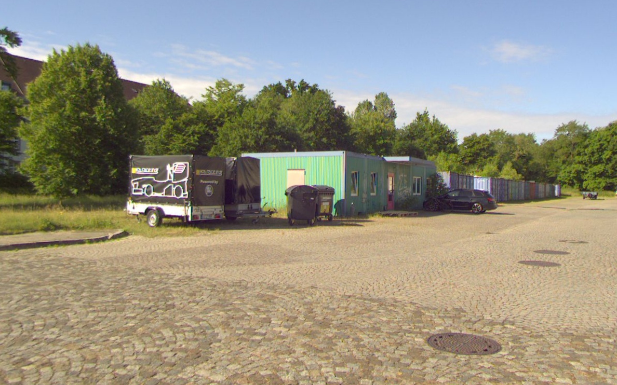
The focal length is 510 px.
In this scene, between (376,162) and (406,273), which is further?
(376,162)

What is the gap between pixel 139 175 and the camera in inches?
696

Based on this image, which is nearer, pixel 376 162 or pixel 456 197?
pixel 376 162

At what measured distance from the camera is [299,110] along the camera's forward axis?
63342 mm

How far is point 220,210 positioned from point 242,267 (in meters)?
8.79

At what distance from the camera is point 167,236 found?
13.7 meters

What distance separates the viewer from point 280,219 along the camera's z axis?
19570 millimetres

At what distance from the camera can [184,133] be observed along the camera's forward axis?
66.1m

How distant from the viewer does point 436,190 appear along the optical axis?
35577 millimetres

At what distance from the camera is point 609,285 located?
812 cm

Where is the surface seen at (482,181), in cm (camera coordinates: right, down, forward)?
(1789, -112, 5241)

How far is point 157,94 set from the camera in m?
66.7

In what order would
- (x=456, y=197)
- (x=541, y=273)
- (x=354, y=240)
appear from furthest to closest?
1. (x=456, y=197)
2. (x=354, y=240)
3. (x=541, y=273)

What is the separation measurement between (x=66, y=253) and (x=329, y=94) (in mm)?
55615

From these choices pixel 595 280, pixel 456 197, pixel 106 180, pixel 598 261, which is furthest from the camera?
pixel 106 180

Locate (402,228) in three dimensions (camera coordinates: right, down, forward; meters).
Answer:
(3.21, 1.18, 17.59)

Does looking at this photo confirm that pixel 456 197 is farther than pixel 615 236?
Yes

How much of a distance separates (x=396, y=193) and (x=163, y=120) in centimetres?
4325

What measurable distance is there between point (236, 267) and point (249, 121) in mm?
42350

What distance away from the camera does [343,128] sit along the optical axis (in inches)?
2686

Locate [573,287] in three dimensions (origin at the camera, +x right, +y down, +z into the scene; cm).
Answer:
(405, 139, 783)

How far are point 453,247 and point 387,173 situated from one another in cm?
1803

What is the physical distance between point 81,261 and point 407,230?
1058 centimetres
